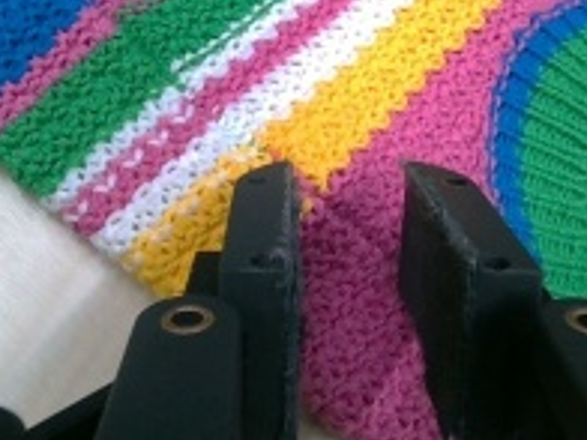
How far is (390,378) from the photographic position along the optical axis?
0.094 meters

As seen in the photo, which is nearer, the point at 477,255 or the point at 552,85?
the point at 477,255

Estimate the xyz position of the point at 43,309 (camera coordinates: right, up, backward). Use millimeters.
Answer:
(-41, -15, -109)

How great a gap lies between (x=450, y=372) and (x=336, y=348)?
20 mm

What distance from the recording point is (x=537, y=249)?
0.337 ft

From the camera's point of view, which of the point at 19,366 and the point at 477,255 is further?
the point at 19,366

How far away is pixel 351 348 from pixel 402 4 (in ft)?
0.213

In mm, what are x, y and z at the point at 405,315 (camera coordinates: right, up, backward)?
(17, -14, -97)

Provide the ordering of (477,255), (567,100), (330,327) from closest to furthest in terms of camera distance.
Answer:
(477,255) < (330,327) < (567,100)

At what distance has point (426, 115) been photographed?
11.0 centimetres

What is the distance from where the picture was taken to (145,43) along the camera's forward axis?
120mm

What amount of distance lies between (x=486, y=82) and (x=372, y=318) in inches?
1.93

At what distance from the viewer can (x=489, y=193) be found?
0.347ft

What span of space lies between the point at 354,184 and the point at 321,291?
18mm

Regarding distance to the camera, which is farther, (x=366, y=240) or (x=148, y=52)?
(x=148, y=52)

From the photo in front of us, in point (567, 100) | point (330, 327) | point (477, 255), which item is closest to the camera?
point (477, 255)

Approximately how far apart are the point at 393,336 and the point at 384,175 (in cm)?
2.5

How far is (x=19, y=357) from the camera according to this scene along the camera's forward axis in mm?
106

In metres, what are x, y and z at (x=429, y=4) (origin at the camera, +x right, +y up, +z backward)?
(0.026, 0.041, -0.120)

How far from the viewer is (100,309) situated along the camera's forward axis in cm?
11.0

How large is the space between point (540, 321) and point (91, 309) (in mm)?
72

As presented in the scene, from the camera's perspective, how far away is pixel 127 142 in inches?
4.51

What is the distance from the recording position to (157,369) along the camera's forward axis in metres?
0.063
